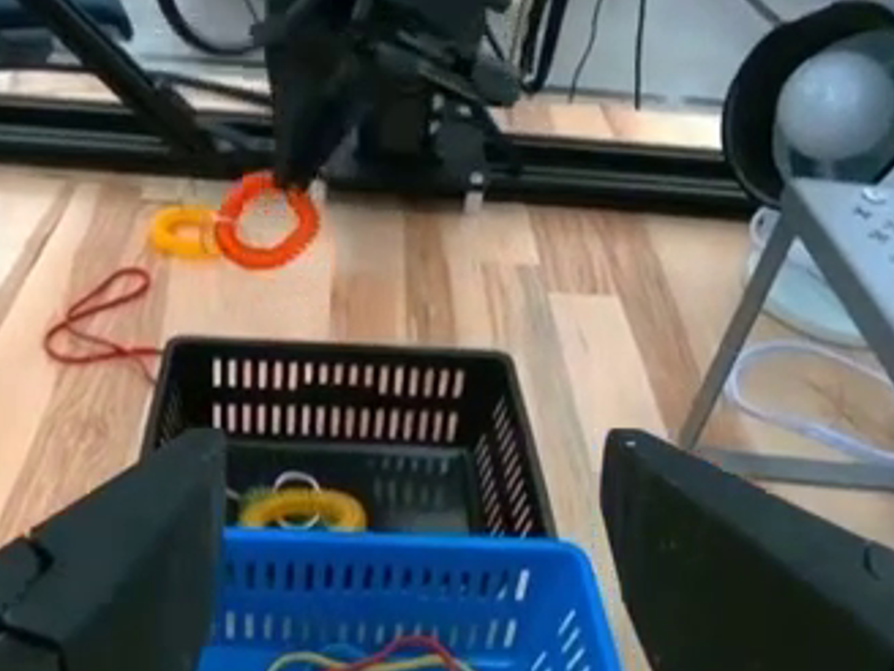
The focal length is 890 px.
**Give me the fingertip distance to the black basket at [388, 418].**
12 inches.

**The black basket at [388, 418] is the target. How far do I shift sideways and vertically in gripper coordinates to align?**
1 inch to the right, then 5 inches down.

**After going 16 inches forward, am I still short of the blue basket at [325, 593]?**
No.

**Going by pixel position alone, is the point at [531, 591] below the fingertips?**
Yes.

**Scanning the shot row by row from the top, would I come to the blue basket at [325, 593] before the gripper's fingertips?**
No.

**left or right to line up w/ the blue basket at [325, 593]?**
Left.

